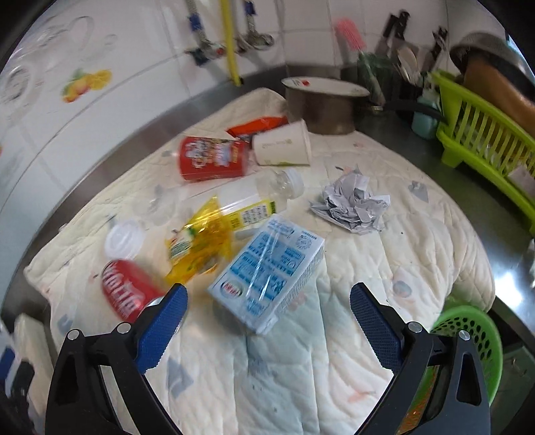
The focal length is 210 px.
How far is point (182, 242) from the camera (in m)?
0.190
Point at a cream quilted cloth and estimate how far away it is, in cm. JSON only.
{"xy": [384, 274], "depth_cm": 19.6}
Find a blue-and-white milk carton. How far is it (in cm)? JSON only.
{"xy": [267, 267], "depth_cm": 18.4}
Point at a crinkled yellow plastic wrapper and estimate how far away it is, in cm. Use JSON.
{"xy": [200, 244], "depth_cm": 19.3}
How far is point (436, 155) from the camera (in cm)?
30.9
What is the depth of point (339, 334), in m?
0.171
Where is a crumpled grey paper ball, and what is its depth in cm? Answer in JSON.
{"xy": [351, 204], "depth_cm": 21.5}
